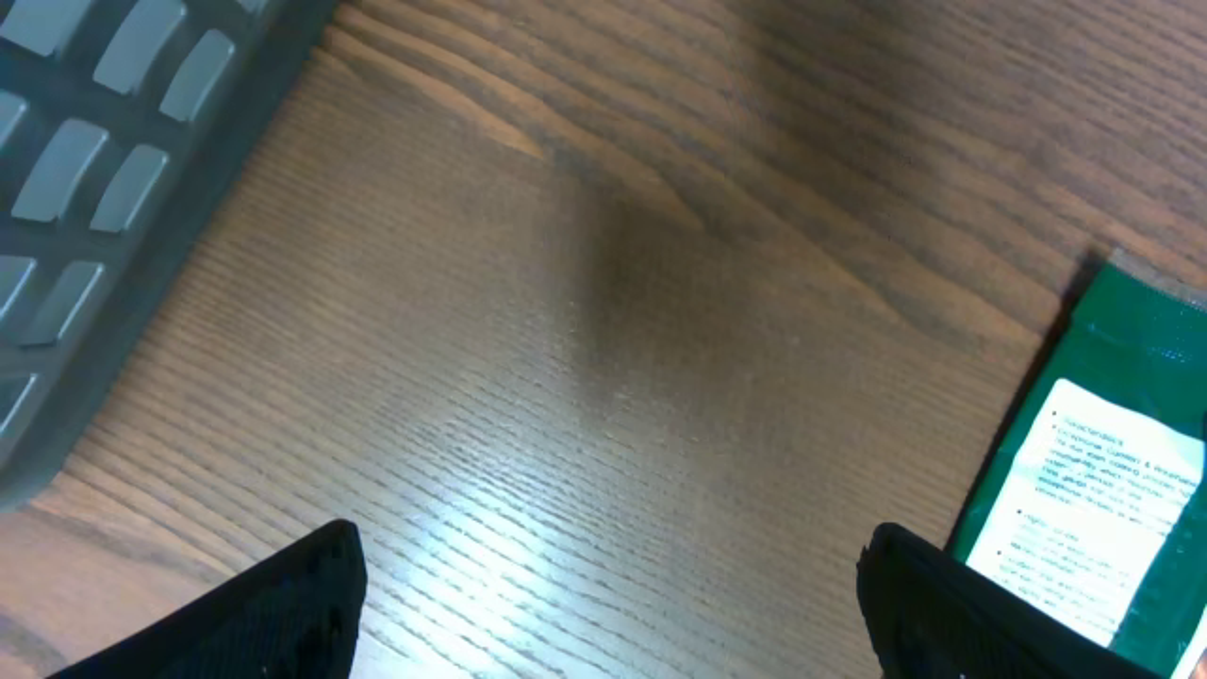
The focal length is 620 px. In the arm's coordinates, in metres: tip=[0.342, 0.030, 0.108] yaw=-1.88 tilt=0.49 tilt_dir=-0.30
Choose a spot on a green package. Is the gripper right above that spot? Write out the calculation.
Green package: at (1083, 527)
Spot straight below the gripper: (608, 450)
Gap right in the picture ≈ 0.158 m
Gap up in the picture ≈ -0.023 m
Picture right, in the arm's axes = (cos(yaw), sin(yaw)) = (cos(-1.88), sin(-1.88)) = (-0.304, -0.953)
Picture up, in the arm's axes = (-sin(yaw), cos(yaw)) = (0.953, -0.304)
Move = gap right · picture right + gap up · picture up = 0.158 · (-0.304, -0.953) + (-0.023) · (0.953, -0.304) = (-0.070, -0.144) m
Target = tip + move = (0.342, 0.030) + (-0.070, -0.144) = (0.272, -0.114) m
Length of the move = √((-0.070)² + (-0.144)²) = 0.160 m
Lined up (within 0.02 m)? 0.160 ≥ 0.02, so no
